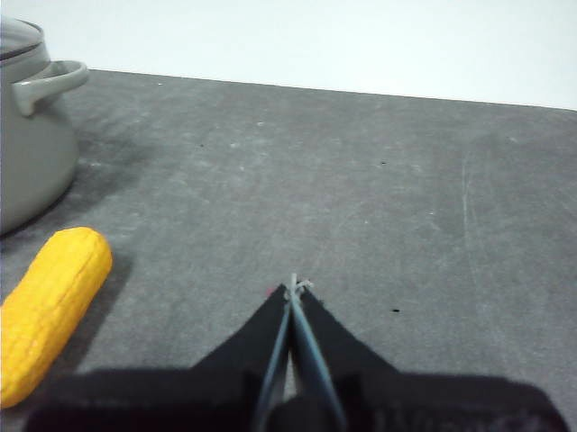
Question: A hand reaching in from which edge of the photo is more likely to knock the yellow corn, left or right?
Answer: Left.

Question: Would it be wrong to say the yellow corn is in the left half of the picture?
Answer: No.

